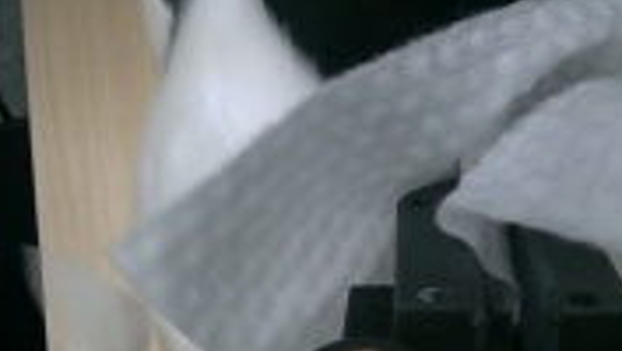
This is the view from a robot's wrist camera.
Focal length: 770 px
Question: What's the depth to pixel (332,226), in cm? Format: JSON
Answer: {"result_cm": 10.8}

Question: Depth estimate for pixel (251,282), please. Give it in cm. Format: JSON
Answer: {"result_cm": 10.9}

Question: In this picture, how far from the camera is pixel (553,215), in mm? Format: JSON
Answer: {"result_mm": 91}

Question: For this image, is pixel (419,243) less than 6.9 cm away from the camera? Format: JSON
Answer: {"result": false}

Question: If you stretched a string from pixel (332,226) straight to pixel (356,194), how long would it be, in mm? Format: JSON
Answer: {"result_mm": 6}

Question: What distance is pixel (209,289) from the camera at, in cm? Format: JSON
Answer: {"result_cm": 10.9}

